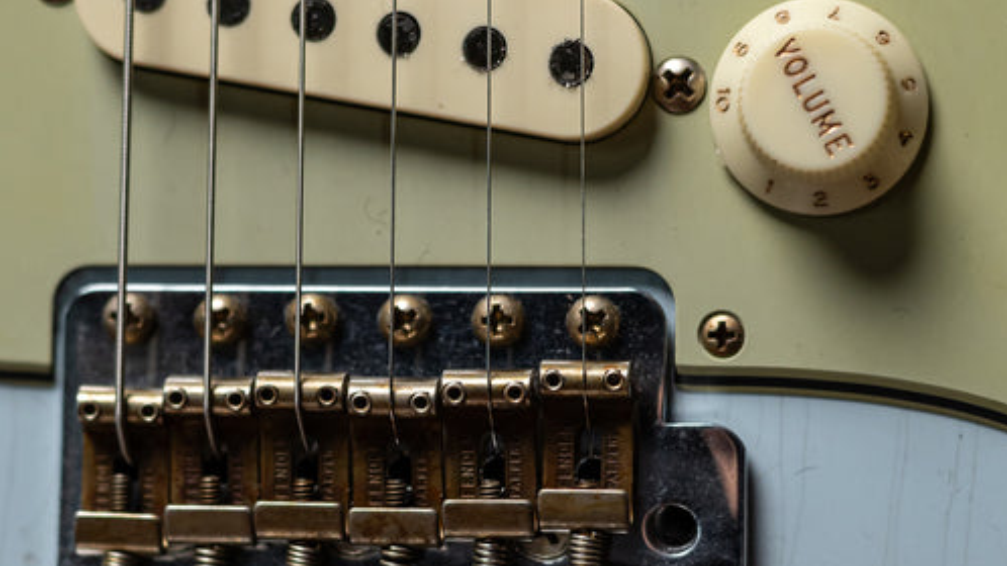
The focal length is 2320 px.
Input: What is the depth value of the cream volume knob near (x=817, y=106)?
Output: approximately 10.7 in
Input: Range to the tremolo bridge?
Output: approximately 11.1 in
Input: For this image, determine the depth of the single-coil pickup near (x=364, y=31).
Output: approximately 11.2 in
Input: Depth to the spot at pixel (x=45, y=257), please.
Output: approximately 11.6 in
